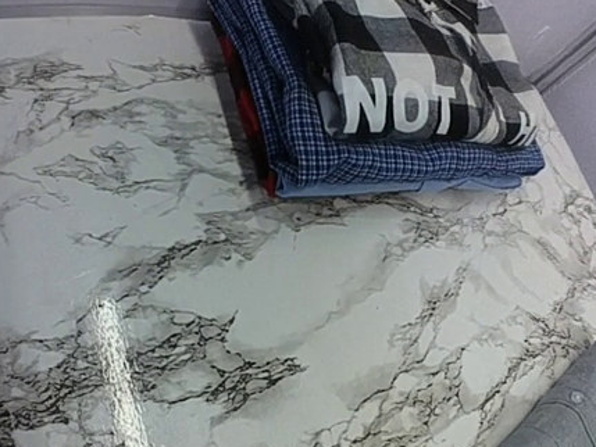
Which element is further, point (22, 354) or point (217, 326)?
point (217, 326)

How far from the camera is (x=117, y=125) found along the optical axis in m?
0.32

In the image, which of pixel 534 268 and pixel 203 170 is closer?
pixel 203 170

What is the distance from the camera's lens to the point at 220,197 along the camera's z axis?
32.7 centimetres

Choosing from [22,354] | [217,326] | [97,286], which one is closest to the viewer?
[22,354]

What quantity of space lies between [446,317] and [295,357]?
14.5 cm

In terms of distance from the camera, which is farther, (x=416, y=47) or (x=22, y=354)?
(x=416, y=47)

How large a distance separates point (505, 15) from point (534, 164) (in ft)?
0.84

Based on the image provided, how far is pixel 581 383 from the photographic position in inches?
13.91

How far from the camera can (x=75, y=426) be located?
219mm

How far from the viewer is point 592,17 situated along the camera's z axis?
0.59m

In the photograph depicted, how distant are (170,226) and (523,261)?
1.167 ft

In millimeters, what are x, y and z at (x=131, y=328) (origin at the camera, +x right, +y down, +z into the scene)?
(-98, 61, 259)

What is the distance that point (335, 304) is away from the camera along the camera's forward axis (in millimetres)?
328

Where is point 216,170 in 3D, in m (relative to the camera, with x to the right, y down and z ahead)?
(-0.059, -0.039, 0.336)

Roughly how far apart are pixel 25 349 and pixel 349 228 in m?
0.25

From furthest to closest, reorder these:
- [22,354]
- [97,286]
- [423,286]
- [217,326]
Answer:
[423,286], [217,326], [97,286], [22,354]

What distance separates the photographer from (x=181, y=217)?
12.06 inches

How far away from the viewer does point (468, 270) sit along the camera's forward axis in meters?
0.41

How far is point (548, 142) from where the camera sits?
61.2cm

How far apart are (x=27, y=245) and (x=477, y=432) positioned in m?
0.35

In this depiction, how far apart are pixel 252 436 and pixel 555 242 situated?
425 millimetres

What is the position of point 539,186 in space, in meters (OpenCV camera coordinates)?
(0.306, -0.051, 0.541)
